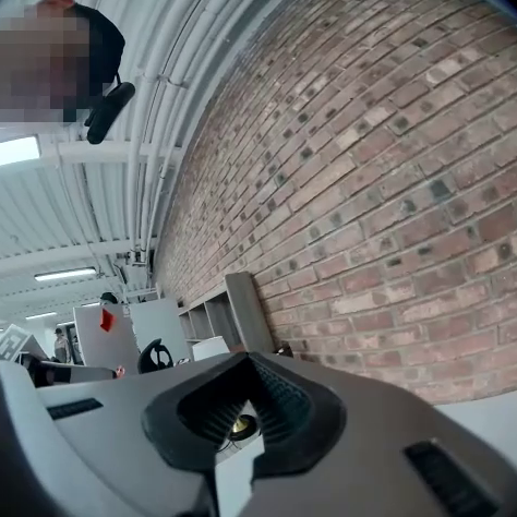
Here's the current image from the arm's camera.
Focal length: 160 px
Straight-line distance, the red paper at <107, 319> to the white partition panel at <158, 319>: 49 cm.
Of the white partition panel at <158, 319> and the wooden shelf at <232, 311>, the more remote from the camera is the white partition panel.
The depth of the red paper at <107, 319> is 113 cm.
